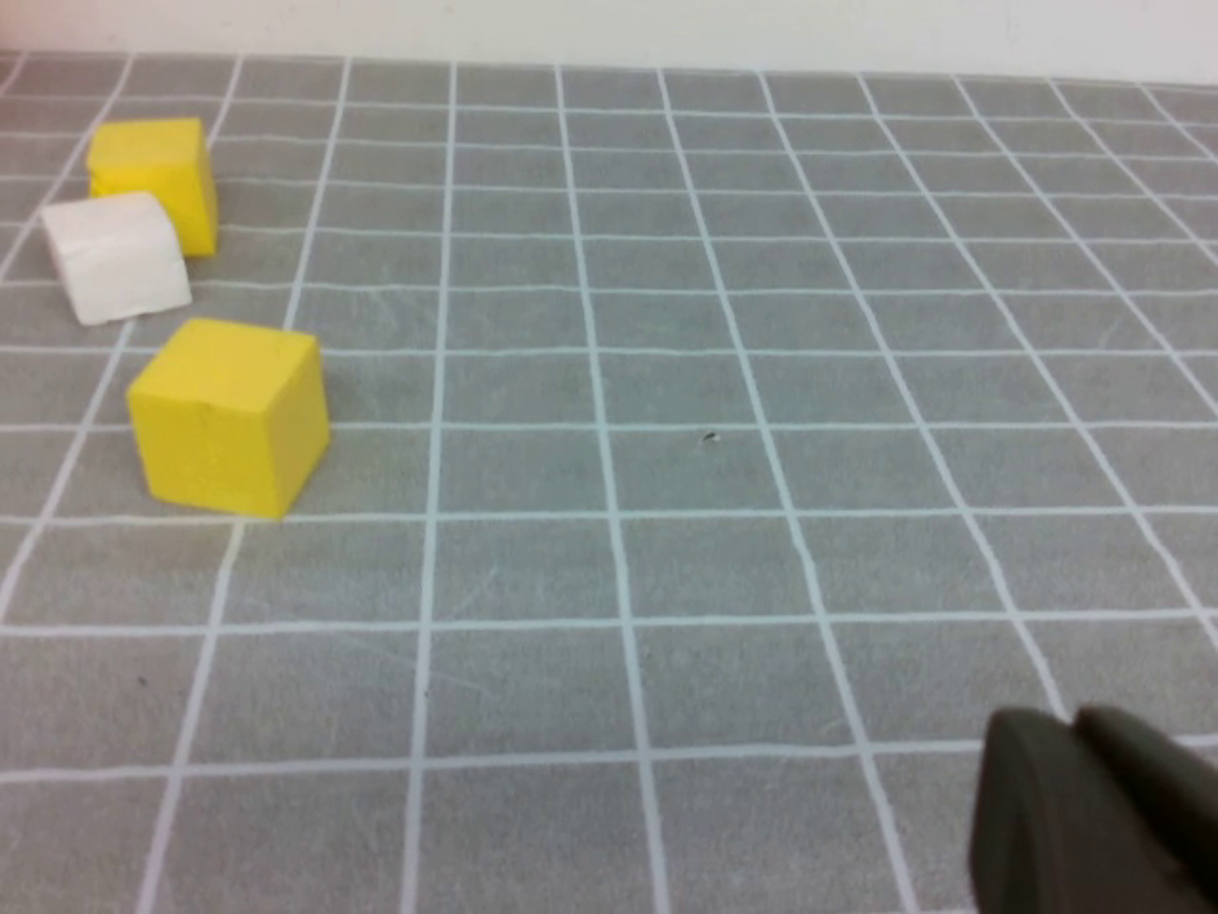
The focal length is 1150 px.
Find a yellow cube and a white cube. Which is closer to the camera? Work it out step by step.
Yellow cube: at (231, 419), depth ≈ 28.1 cm
White cube: at (117, 248), depth ≈ 35.9 cm
Comparison: 28.1 < 35.9
Closer: yellow cube
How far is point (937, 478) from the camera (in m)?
0.330
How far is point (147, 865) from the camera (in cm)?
22.4
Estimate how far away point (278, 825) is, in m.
0.232
